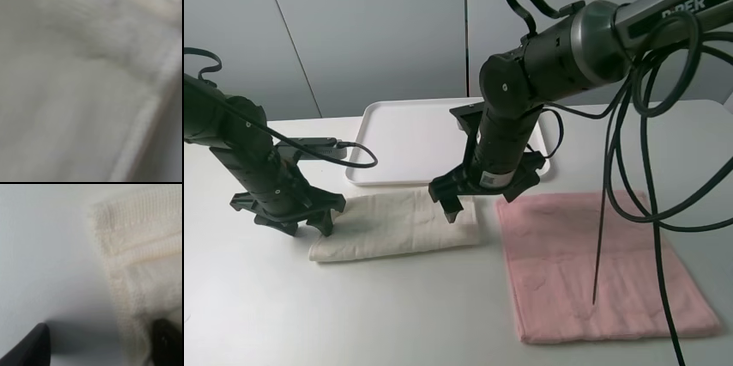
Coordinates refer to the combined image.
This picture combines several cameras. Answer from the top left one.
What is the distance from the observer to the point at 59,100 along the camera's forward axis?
170mm

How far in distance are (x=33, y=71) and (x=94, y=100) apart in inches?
1.18

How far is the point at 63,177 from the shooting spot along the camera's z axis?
0.565 ft

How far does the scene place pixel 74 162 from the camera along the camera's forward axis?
0.560 feet

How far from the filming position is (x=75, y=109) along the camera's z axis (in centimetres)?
16.9

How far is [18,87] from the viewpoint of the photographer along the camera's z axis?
0.568ft

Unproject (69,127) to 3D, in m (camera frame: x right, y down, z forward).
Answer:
(-0.010, 0.016, 0.170)

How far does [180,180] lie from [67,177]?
0.050 metres

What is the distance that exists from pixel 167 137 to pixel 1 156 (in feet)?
0.251

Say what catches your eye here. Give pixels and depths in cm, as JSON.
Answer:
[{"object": "cream towel", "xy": [39, 107], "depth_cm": 17.3}]

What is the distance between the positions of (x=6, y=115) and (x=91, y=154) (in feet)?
0.139

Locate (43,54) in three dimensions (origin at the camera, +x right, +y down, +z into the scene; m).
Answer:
(-0.021, -0.016, 0.170)

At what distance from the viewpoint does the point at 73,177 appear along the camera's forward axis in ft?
0.564

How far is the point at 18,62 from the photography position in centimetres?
17.3

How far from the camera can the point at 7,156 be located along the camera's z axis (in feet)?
0.581
